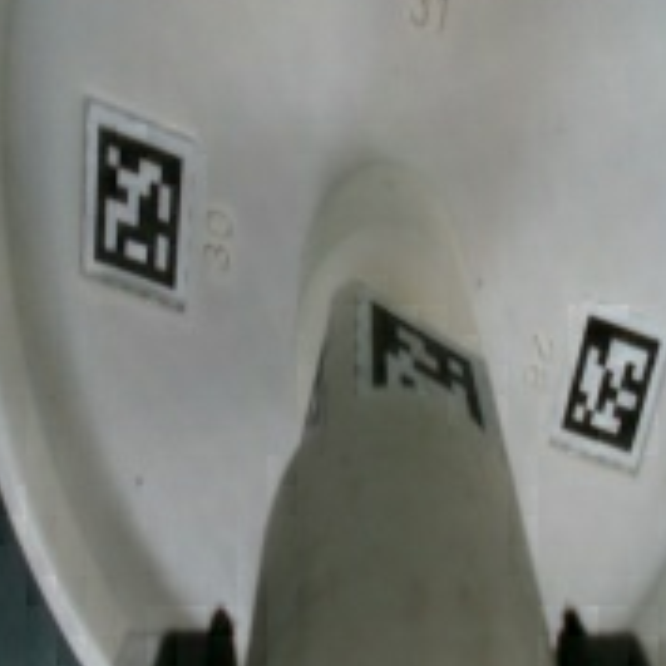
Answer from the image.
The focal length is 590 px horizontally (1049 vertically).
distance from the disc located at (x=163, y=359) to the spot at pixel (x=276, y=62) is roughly 2.2 inches
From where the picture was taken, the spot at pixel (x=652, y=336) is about 6.0 inches away.
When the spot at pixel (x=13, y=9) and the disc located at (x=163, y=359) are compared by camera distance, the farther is the disc located at (x=163, y=359).
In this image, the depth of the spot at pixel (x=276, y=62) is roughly 5.6 inches.
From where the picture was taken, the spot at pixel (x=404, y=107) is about 5.6 inches away.
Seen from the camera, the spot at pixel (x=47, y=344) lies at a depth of 6.4 inches.
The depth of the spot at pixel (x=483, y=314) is 6.1 inches.
